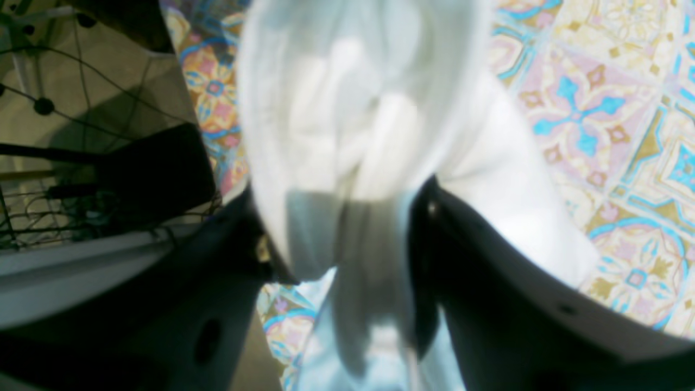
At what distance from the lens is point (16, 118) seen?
122.9 centimetres

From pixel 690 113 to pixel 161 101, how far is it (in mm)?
1355

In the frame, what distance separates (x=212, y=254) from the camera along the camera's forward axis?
0.070m

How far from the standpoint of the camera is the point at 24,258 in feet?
0.504

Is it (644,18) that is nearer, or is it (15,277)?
(15,277)

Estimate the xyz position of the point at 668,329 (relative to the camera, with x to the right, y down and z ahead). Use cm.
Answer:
(22.7, 9.5, 20.7)

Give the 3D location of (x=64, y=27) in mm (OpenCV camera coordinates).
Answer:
(-1147, -680, 1181)

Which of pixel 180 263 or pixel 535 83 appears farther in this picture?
pixel 535 83

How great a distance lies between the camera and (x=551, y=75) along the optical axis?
8.33 inches

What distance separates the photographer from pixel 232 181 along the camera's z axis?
257mm

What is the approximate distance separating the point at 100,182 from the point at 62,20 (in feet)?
2.346

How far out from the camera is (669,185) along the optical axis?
20.4cm

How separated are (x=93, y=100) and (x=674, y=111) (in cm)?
161.1

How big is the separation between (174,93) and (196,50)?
3.391ft

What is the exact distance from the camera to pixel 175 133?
3.398 ft

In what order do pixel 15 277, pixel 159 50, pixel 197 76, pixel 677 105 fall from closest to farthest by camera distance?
pixel 15 277 < pixel 677 105 < pixel 197 76 < pixel 159 50

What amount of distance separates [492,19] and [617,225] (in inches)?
6.79

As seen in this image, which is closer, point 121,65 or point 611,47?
point 611,47

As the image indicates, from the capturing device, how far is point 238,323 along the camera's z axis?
8.1cm

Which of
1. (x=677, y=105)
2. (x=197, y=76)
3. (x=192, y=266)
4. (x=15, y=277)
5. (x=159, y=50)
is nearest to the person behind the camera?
(x=192, y=266)

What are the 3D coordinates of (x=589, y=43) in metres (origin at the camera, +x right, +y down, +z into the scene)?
(0.170, -0.108, 0.207)

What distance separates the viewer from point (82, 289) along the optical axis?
0.176 metres

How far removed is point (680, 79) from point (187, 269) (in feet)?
1.022
